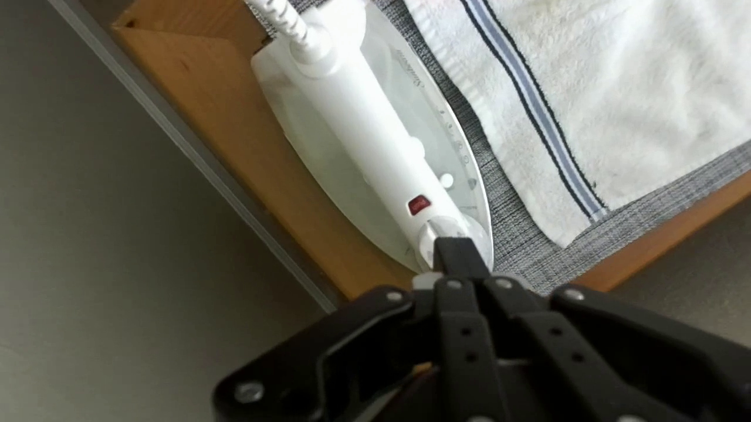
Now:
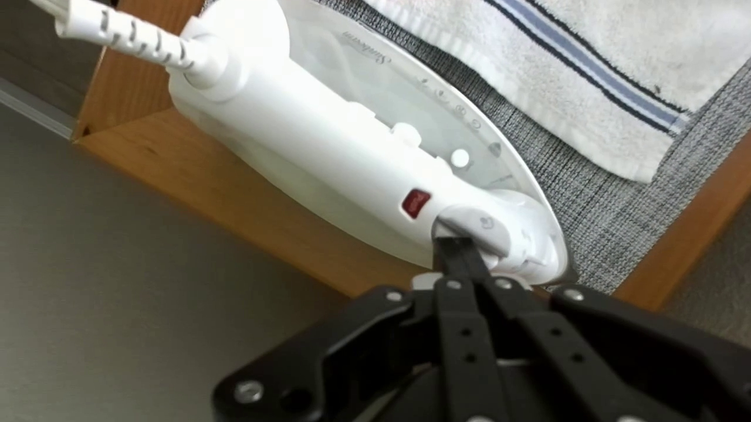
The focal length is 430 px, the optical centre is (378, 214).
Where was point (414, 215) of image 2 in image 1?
[413, 214]
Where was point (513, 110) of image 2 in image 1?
[492, 158]
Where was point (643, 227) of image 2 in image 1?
[548, 279]
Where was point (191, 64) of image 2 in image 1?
[305, 45]
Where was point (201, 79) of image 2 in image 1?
[304, 56]
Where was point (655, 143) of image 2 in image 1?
[578, 221]
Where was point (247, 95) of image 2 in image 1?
[333, 81]
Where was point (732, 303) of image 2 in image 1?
hidden
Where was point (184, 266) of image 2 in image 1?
[131, 169]
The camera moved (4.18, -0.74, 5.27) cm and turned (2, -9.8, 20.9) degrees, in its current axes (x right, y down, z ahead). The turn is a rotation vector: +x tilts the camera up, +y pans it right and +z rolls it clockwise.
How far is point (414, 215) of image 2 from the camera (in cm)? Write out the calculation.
In image 1: (413, 214)
Lens distortion: small
Corrected for the turn = (413, 214) rotated by (-2, 9.8, -20.9) degrees = (488, 203)
Shift in x = 488 − 414 = 74 px
Pixels from centre = 488 − 378 = 110 px
Depth = (focal length × move right − pixels from centre × move ahead) ÷ shift = (430 × 4.18 − 110 × 5.27) ÷ 74 = (1797.4 − 579.7) ÷ 74 = 1217.7 ÷ 74 = 16.5 cm
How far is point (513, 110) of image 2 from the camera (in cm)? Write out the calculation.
In image 1: (492, 158)
Lens distortion: small
Corrected for the turn = (492, 158) rotated by (-2, 9.8, -20.9) degrees = (546, 118)
Shift in x = 546 − 513 = 33 px
Pixels from centre = 546 − 378 = 168 px
Depth = (focal length × move right − pixels from centre × move ahead) ÷ shift = (430 × 4.18 − 168 × 5.27) ÷ 33 = (1797.4 − 885.36) ÷ 33 = 912.04 ÷ 33 = 27.6 cm
